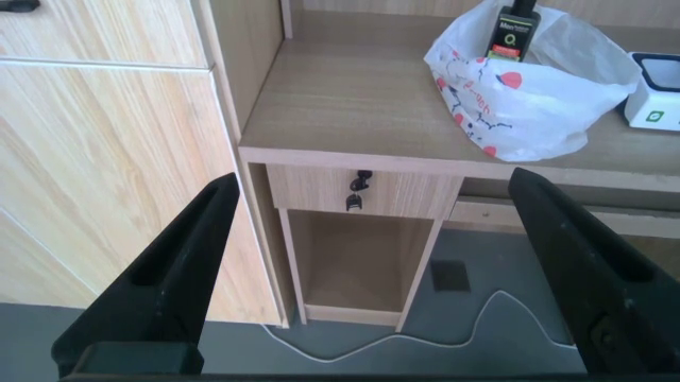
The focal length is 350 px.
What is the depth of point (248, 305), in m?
0.87
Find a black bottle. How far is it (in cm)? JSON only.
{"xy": [517, 20], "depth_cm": 53.8}
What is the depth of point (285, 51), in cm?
64.9
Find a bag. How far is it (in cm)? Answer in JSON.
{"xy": [525, 105], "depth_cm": 42.0}
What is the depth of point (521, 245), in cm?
120.1
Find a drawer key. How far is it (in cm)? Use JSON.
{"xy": [353, 202], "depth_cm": 53.0}
